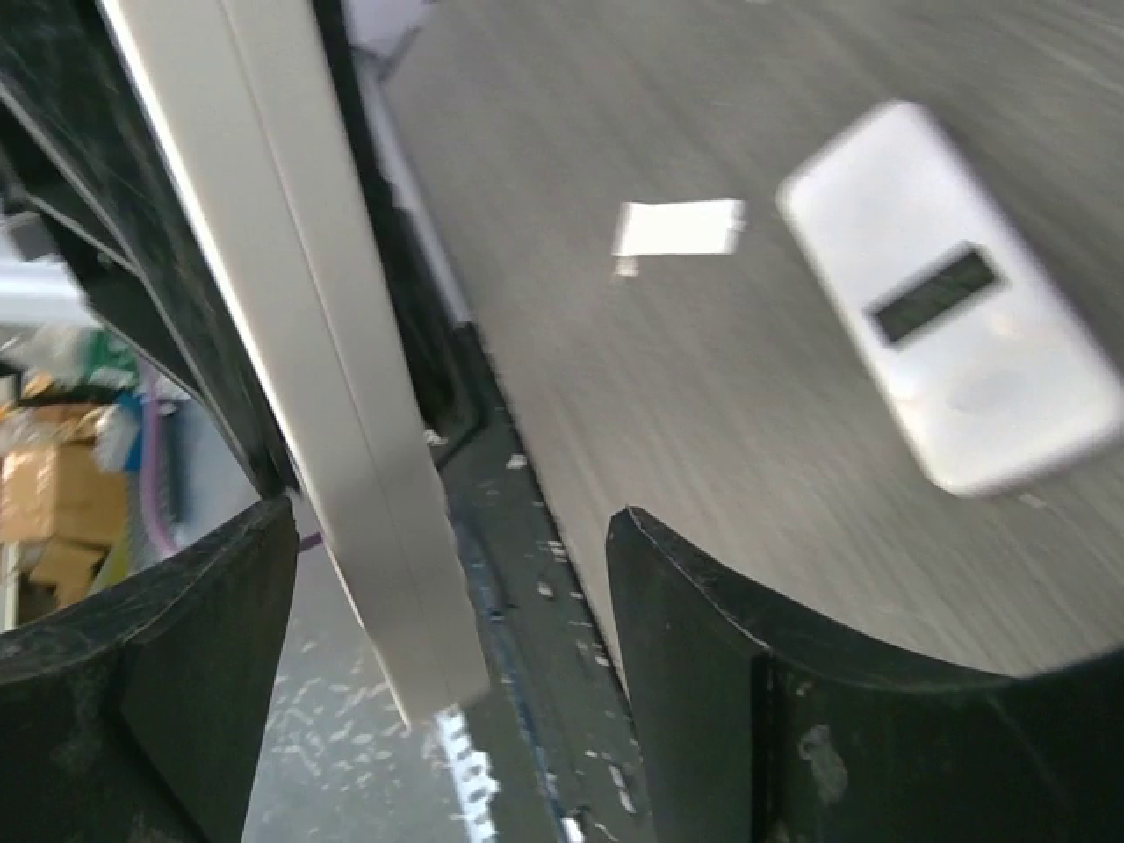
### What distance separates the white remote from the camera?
22.3 cm

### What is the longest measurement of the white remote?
13.7 cm

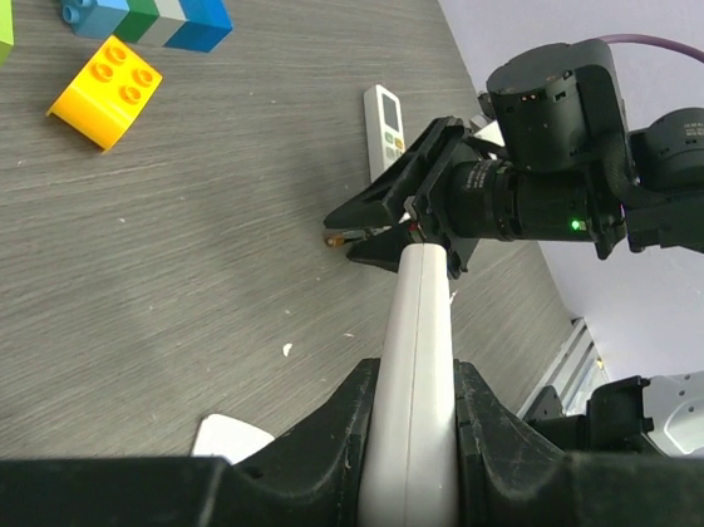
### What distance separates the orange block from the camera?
28.1 cm

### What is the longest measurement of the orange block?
5.4 cm

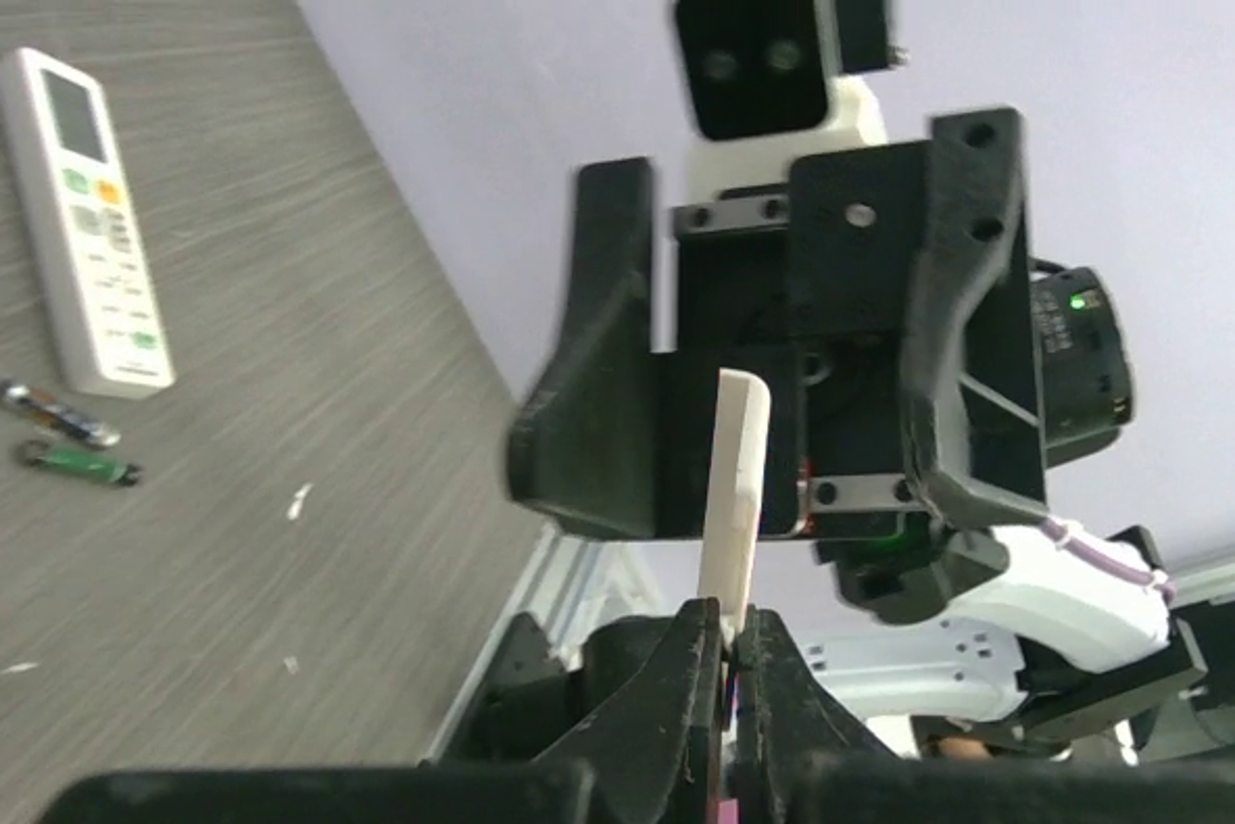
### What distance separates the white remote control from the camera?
37.9 cm

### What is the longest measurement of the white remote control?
15.4 cm

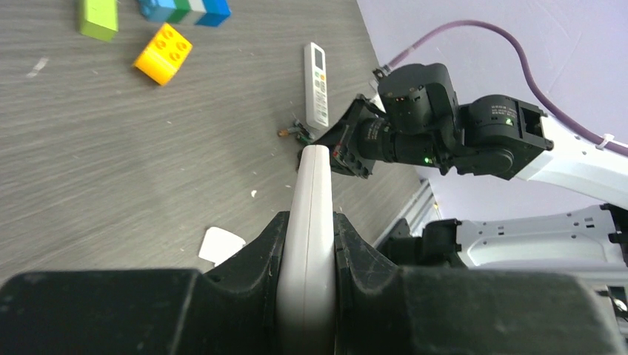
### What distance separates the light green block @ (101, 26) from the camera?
29.0 cm

